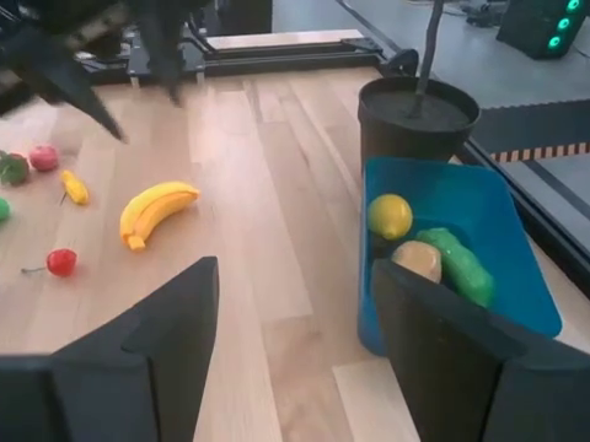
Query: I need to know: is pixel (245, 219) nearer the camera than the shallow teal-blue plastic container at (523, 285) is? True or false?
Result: false
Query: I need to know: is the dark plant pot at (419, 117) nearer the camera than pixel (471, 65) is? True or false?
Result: true
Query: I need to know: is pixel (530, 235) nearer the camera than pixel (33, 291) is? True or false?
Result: false
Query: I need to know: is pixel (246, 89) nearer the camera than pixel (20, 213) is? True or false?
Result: false
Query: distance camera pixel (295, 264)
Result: roughly 38.1 cm
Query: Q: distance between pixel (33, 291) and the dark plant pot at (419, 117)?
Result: roughly 41.1 cm
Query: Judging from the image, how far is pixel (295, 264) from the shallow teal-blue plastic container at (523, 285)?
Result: roughly 18.3 cm
